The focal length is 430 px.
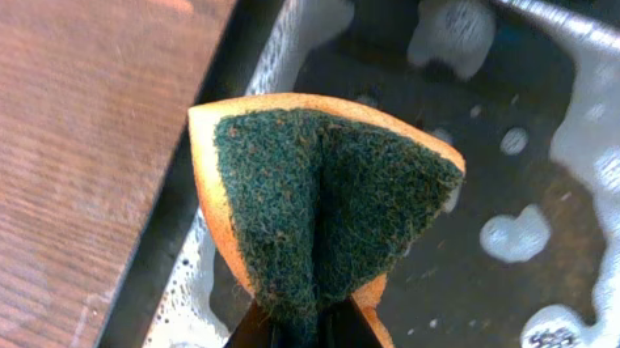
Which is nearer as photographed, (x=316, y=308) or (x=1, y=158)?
(x=316, y=308)

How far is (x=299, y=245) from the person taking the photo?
8.1 cm

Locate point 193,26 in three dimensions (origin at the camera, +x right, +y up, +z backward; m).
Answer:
(-0.049, 0.062, -0.176)

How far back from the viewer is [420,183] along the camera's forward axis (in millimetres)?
89

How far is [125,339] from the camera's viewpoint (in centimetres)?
16.3

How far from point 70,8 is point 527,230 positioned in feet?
0.693

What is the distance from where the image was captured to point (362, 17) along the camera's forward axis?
169mm

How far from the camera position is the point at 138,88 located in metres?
0.177

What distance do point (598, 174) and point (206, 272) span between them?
0.160 metres

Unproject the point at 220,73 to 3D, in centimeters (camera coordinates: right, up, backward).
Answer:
(-3.3, 3.7, -15.4)

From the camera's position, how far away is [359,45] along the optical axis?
0.169 metres

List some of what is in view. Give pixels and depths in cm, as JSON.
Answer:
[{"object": "folded green-and-yellow sponge", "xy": [319, 209], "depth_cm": 8.7}]

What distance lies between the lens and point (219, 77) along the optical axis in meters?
0.154

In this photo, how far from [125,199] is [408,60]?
0.130m

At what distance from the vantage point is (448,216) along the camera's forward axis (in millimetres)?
171

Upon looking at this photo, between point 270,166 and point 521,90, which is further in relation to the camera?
point 521,90

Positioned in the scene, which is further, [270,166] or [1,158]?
[1,158]

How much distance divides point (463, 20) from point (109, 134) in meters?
0.153
